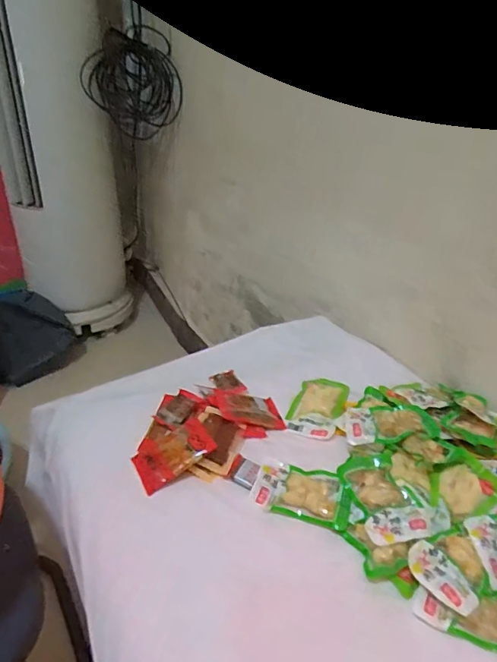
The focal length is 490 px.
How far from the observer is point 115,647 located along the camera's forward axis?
1.666 ft

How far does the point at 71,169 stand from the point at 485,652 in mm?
1635

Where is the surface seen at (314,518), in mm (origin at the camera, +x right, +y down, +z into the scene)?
(82, 233, 611)

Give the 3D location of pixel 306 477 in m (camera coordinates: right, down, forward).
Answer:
(0.076, 0.192, 0.642)

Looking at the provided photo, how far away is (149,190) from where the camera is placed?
6.076ft

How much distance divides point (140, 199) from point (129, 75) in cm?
44.6

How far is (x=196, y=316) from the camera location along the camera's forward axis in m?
1.75

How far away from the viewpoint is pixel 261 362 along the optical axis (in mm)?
872

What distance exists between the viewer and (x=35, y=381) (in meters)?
1.65

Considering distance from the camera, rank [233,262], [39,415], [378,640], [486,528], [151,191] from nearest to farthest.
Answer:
[378,640], [486,528], [39,415], [233,262], [151,191]

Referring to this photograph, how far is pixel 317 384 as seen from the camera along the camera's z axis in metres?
0.84

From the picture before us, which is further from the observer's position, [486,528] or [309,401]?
[309,401]

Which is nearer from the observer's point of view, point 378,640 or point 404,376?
point 378,640

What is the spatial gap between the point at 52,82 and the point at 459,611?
1647 millimetres

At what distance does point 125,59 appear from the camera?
60.01 inches

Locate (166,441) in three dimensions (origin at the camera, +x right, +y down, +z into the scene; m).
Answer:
(-0.115, 0.154, 0.687)

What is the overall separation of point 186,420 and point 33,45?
1.30 meters

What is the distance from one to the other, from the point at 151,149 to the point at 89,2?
1.517 feet

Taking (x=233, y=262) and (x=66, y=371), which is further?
(x=66, y=371)

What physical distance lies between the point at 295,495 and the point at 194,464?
5.52 inches

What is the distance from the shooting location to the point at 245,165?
1331 millimetres

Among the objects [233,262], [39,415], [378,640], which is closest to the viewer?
[378,640]

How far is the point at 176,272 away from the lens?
1810mm
